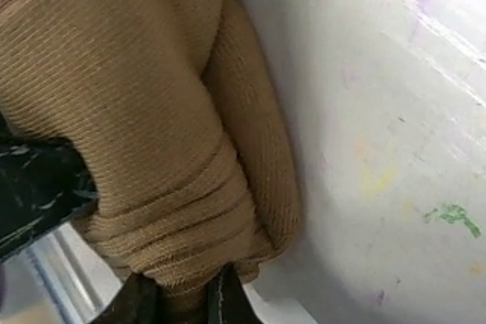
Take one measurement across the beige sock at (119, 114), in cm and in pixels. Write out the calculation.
Real span ≈ 4.8 cm
Endpoints: (38, 136), (268, 76)
Span in the image = √((268 − 38)² + (136 − 76)²) = 238 px
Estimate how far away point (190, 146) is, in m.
0.118
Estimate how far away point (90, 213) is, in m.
0.131
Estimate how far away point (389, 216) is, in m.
0.111
